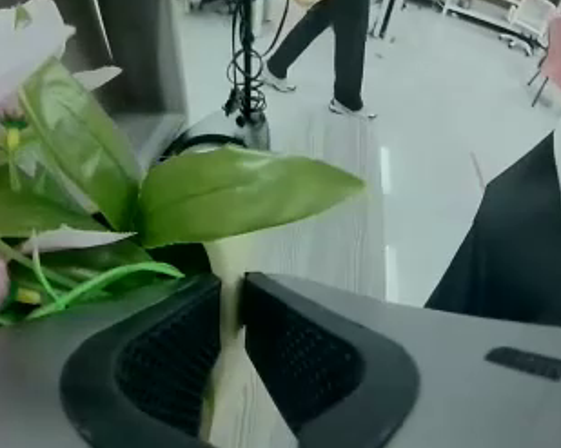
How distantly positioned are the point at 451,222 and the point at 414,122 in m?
0.670

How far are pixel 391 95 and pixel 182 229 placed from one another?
1932 millimetres

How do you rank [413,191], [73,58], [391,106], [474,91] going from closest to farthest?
[73,58]
[413,191]
[391,106]
[474,91]

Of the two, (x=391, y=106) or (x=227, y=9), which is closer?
(x=391, y=106)

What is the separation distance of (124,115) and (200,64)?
164.1cm

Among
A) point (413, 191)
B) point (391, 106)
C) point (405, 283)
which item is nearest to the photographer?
point (405, 283)

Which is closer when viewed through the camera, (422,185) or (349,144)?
(349,144)

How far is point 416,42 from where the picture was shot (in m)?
2.157

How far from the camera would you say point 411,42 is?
2136 millimetres

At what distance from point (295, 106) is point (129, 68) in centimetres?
29.5

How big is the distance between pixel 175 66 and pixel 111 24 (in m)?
0.121

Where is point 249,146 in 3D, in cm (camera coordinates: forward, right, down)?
(37.7, -4.2, -11.0)

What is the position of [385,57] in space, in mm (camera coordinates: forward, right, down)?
(1934, 920, -1292)

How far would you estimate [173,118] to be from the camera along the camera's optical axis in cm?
40.3

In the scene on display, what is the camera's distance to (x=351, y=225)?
34.8cm

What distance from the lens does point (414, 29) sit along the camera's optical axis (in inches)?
91.93

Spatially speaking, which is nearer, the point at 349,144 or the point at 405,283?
the point at 349,144

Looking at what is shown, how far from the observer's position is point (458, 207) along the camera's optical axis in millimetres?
1269

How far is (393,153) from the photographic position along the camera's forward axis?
54.87 inches

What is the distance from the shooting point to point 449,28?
8.277 ft

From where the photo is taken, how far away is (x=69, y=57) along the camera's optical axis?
10.01 inches

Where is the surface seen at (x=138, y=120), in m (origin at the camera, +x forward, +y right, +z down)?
(0.392, -0.235, -0.164)

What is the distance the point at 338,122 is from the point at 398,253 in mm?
850
